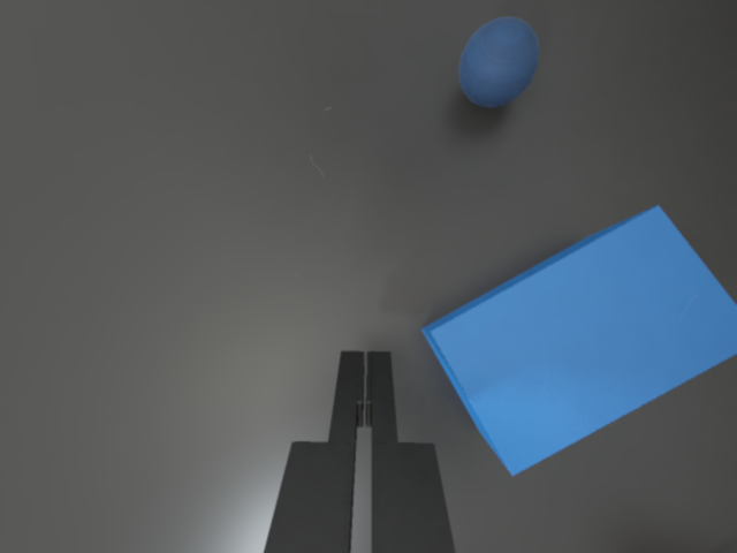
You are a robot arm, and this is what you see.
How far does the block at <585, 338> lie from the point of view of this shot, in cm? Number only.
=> 11.8
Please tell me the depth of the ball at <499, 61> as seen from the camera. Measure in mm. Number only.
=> 150
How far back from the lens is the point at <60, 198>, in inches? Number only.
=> 8.0
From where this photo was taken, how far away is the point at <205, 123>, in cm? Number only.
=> 20.2
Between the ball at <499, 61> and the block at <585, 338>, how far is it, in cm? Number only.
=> 13.3
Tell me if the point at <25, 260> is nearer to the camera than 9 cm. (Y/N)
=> N.
